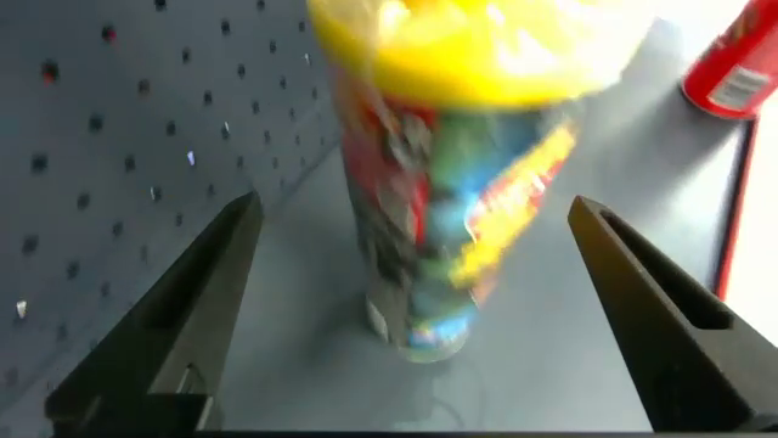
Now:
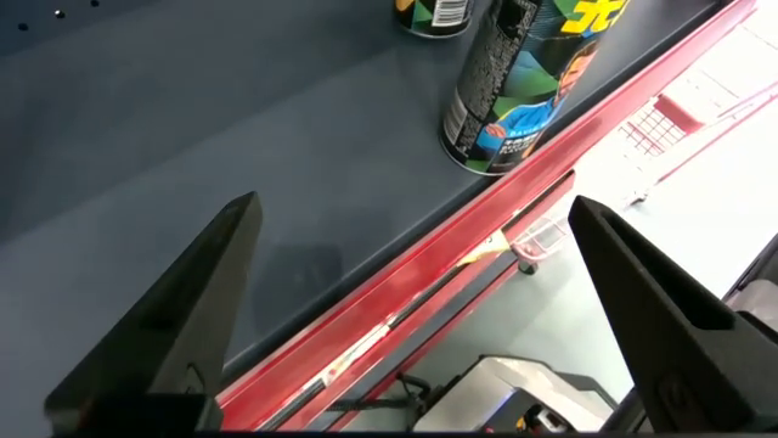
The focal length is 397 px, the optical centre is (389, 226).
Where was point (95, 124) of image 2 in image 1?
out of view
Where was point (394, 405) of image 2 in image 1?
out of view
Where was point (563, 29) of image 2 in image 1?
out of view
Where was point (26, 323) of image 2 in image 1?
out of view
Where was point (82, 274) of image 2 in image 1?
out of view
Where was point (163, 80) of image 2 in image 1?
out of view
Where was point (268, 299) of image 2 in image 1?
out of view
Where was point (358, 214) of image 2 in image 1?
out of view
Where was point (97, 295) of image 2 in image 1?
out of view
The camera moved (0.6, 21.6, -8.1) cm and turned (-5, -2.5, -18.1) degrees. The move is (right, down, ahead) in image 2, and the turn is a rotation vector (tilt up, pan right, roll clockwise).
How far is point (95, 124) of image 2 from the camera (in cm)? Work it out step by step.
In image 1: out of view, so can't triangulate
Depth by eye ≈ 26.6 cm
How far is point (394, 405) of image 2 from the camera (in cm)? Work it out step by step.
In image 1: out of view, so can't triangulate
Depth by eye ≈ 100.5 cm
